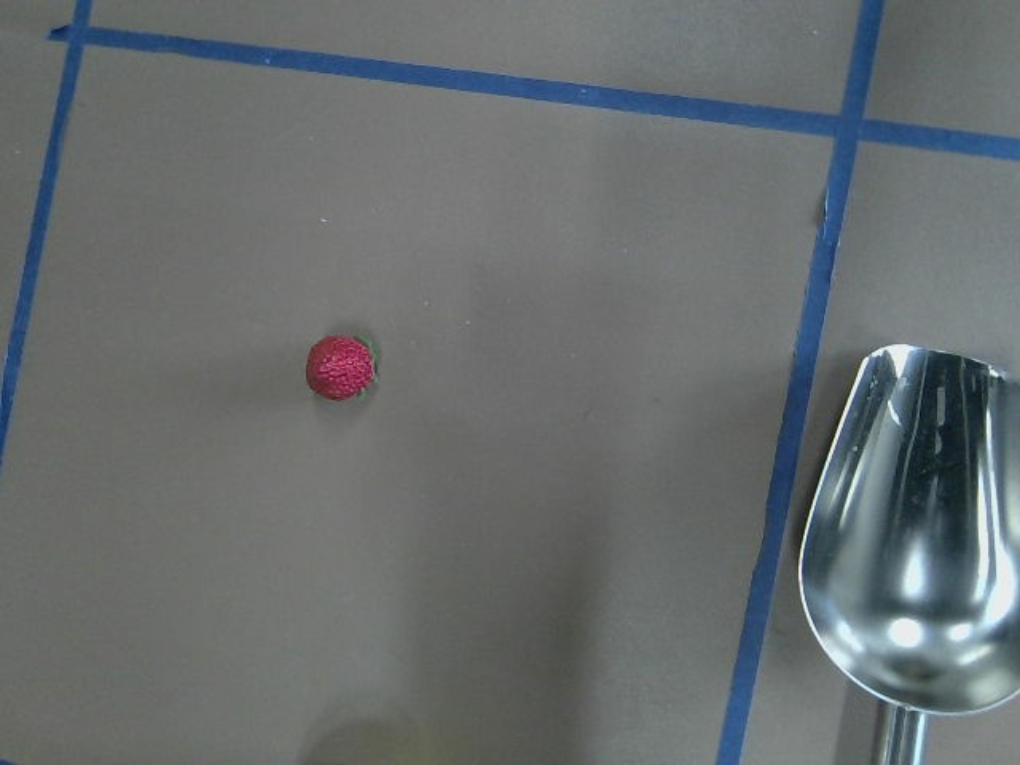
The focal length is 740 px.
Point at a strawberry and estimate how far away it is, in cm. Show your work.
Location: (338, 367)
Endpoints: (306, 368), (376, 368)
Span in pixels = 376 - 306 = 70 px
Actual span ≈ 3.2 cm
Distance from the camera = focal length * actual span / span in pixels = 740 * 3.2 / 70 = 33.8 cm
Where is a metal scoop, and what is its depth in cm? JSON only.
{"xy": [926, 541], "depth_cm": 30.2}
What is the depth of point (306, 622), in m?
0.367
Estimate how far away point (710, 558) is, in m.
0.339
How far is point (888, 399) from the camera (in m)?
0.316
